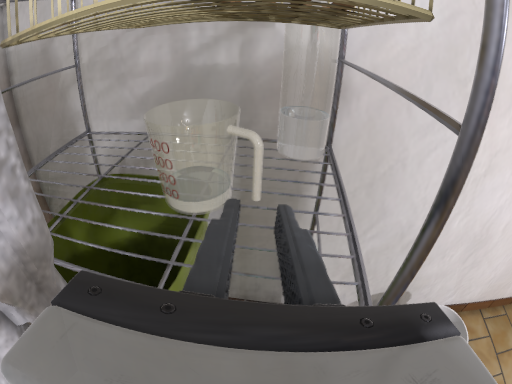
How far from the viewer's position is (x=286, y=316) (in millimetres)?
70

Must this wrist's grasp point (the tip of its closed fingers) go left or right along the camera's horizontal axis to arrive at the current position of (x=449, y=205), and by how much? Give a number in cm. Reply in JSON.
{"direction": "right", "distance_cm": 10.3}

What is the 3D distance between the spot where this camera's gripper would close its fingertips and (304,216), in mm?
538

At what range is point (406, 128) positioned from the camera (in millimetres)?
548

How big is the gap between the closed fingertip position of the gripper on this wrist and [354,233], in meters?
0.143

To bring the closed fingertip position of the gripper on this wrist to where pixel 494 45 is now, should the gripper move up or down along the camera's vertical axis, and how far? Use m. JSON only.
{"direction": "up", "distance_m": 0.084}

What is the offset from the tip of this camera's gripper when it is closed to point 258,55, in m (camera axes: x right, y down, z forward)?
(0.004, -0.309, 0.302)

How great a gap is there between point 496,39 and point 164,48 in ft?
1.993

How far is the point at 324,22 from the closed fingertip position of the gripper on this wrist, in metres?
0.228

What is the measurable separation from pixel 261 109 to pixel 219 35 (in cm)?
19.3

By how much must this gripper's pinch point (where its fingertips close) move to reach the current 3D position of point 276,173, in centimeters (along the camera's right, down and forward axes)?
(5.0, -6.5, 45.5)

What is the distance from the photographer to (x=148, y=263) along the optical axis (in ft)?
2.388

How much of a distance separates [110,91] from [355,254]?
67.1 centimetres

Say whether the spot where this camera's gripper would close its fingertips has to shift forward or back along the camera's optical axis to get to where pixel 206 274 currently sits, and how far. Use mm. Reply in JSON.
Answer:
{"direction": "back", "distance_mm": 105}

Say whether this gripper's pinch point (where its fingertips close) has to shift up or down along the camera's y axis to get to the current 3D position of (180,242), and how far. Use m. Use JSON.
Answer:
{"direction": "down", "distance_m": 0.036}

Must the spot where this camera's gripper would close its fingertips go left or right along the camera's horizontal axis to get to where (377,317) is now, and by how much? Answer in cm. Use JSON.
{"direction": "right", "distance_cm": 3.7}

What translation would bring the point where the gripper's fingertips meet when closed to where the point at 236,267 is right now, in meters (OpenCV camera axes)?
(-0.069, 0.242, 0.675)

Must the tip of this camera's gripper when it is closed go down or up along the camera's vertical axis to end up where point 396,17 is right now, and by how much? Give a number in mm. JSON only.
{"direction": "up", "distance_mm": 124}

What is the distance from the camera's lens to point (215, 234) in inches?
5.46

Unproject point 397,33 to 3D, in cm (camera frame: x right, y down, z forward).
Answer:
(30.1, -33.7, 43.4)
